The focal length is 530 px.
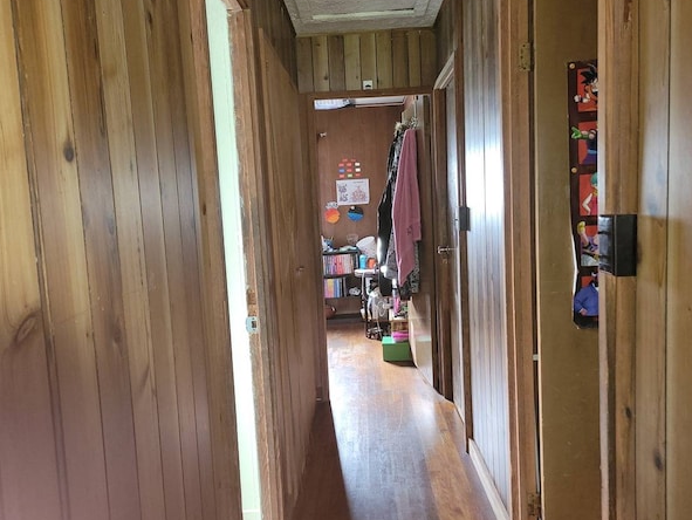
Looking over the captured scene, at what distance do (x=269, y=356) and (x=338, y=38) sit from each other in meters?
2.36

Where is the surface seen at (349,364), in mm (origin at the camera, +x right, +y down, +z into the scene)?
(31, 884, 4463)

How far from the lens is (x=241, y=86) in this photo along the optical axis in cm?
187

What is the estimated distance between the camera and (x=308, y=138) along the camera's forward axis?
3.52 meters

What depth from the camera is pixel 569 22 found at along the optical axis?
1673 mm

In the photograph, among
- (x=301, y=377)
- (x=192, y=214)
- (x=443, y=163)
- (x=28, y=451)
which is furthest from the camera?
(x=443, y=163)

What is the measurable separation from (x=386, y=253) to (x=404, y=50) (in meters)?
1.43

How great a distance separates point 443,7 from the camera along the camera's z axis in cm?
308

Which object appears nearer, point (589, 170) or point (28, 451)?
point (28, 451)

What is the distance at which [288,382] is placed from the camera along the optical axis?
239 centimetres

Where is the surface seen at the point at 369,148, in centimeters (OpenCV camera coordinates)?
(27, -129, 611)

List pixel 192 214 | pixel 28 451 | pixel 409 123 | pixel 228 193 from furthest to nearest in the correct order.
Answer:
1. pixel 409 123
2. pixel 228 193
3. pixel 192 214
4. pixel 28 451

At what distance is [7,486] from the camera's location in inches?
21.8

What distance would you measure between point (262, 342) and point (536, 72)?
1316 millimetres

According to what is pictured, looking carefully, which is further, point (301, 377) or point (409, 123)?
point (409, 123)

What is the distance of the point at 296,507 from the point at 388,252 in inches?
81.0

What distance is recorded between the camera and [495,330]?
216cm

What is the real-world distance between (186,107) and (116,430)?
0.73 meters

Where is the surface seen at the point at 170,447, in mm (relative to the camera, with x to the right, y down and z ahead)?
(-329, 353, 998)

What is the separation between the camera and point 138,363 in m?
0.88

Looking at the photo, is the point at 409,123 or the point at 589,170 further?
the point at 409,123

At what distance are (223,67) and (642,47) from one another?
4.79 ft

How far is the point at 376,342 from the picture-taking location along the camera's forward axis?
5.19 m
